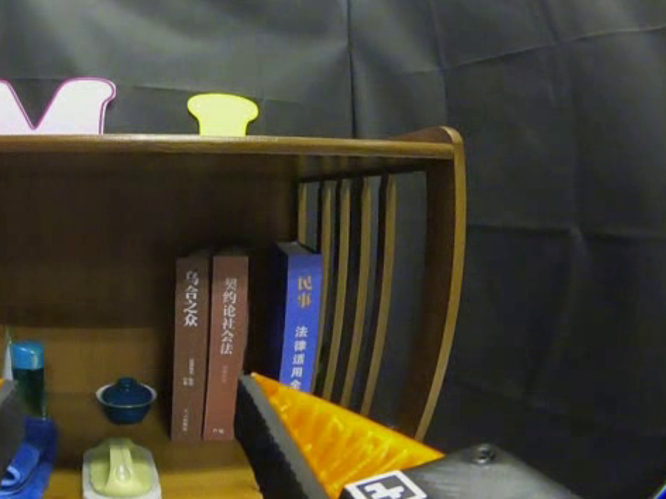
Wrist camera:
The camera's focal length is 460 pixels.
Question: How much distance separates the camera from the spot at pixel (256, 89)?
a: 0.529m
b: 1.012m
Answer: b: 1.012m

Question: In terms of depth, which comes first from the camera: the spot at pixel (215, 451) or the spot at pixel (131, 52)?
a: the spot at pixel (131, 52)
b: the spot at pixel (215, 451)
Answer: b: the spot at pixel (215, 451)

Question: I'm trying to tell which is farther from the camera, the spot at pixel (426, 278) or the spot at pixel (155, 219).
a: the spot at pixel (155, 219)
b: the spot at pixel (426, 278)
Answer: a: the spot at pixel (155, 219)

